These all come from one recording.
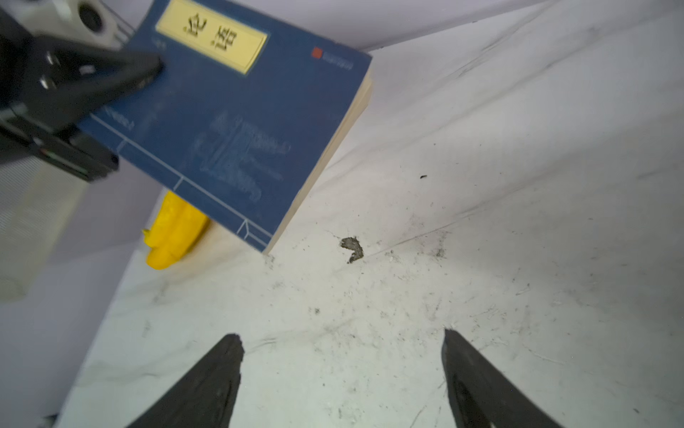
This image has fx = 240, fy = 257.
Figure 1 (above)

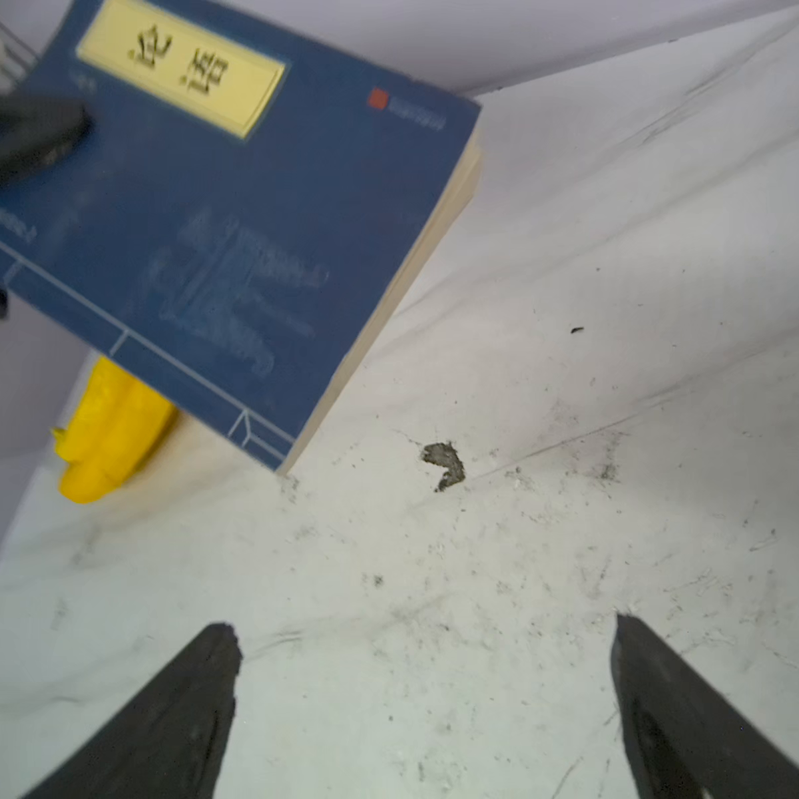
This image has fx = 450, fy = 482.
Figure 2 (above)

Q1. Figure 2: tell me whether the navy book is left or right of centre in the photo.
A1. Left

